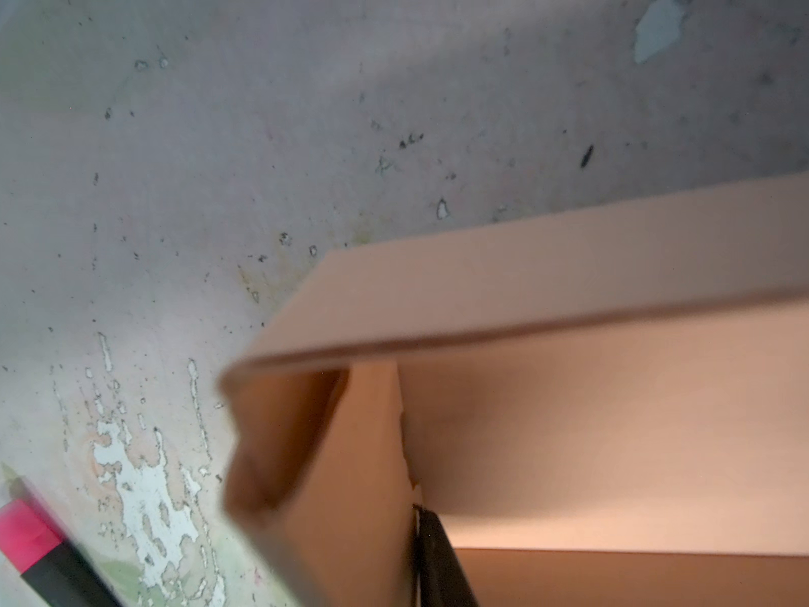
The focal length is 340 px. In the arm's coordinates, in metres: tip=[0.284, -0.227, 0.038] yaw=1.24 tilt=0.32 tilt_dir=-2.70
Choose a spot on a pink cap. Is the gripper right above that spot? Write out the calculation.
Pink cap: pixel (13, 527)
Where the gripper would land: (412, 459)
Gap right in the picture ≈ -0.207 m
Gap up in the picture ≈ -0.063 m
Picture right, in the arm's axes = (cos(yaw), sin(yaw)) = (cos(1.24), sin(1.24)) = (0.325, 0.946)
Picture up, in the arm's axes = (-sin(yaw), cos(yaw)) = (-0.946, 0.325)
Move = gap right × picture right + gap up × picture up = -0.207 × (0.325, 0.946) + (-0.063) × (-0.946, 0.325) = (-0.008, -0.216) m
Target = tip + move = (0.284, -0.227) + (-0.008, -0.216) = (0.276, -0.443) m
Distance to move = √((-0.008)² + (-0.216)²) = 0.216 m
Lined up (within 0.02 m)? 0.216 ≥ 0.02, so no
